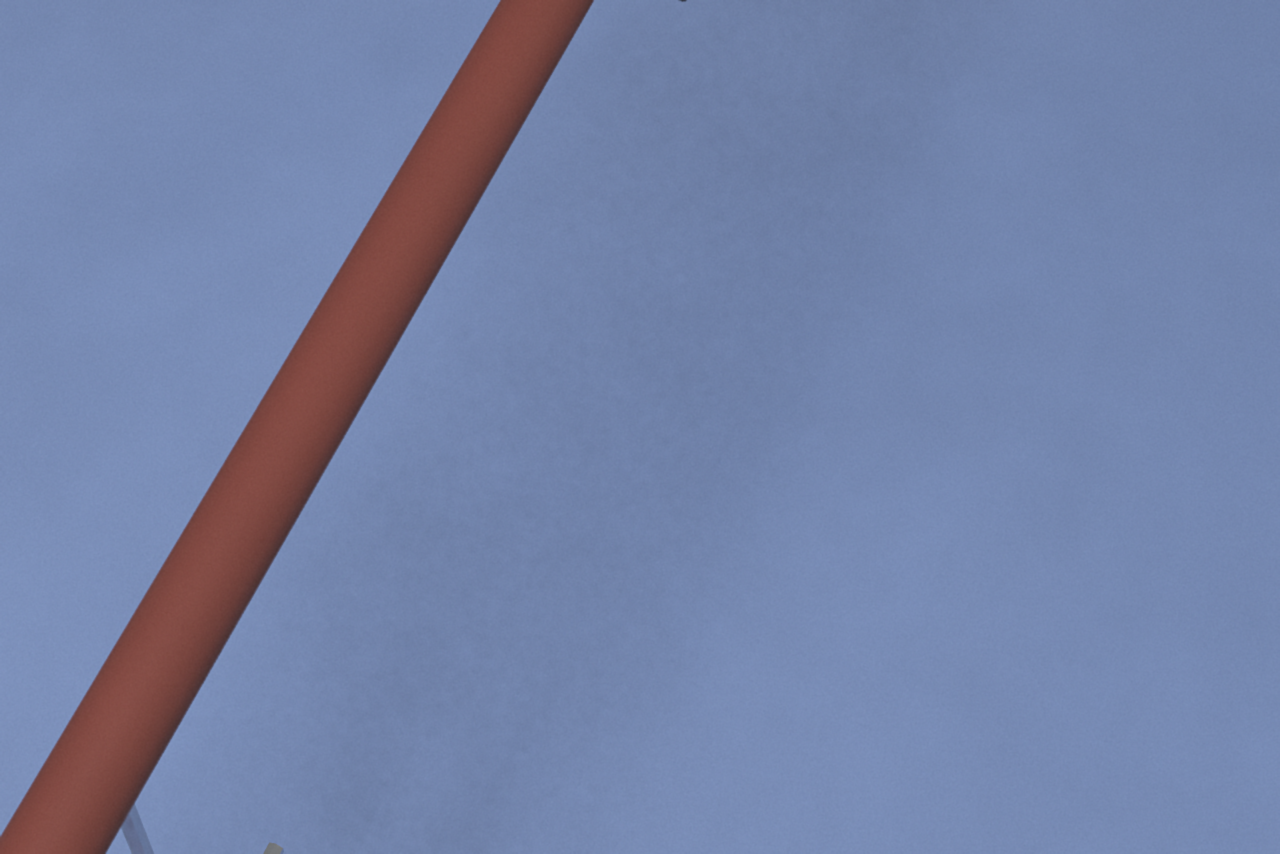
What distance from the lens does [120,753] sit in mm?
310

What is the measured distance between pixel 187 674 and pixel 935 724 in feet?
0.762

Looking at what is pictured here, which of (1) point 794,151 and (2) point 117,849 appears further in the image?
(1) point 794,151

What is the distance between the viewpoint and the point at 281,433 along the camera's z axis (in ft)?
1.092

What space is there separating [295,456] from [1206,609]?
0.869 ft

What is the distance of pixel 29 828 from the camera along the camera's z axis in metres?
0.304

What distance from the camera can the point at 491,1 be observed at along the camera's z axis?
1.996 feet

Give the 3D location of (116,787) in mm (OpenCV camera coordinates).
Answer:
(-72, 50, 309)

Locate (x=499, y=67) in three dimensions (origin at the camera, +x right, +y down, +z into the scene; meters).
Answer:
(-0.023, -0.059, 0.366)

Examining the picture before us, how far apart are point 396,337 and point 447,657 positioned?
0.180 meters

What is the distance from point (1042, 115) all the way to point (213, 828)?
0.916ft

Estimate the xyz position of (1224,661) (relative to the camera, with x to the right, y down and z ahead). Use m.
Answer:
(0.134, 0.054, 0.514)

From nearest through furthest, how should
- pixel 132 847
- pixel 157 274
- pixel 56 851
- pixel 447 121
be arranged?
pixel 56 851
pixel 132 847
pixel 447 121
pixel 157 274

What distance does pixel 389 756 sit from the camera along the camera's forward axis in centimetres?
50.4

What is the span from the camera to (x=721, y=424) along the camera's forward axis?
545 mm

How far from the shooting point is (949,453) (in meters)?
0.541

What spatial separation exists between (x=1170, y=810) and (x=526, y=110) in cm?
23.2

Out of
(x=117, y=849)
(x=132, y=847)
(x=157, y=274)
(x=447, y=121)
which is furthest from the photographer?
(x=157, y=274)

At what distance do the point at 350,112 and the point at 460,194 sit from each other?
0.243m

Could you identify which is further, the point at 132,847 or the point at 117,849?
the point at 117,849

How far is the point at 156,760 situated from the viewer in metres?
0.315

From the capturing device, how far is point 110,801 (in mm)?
308
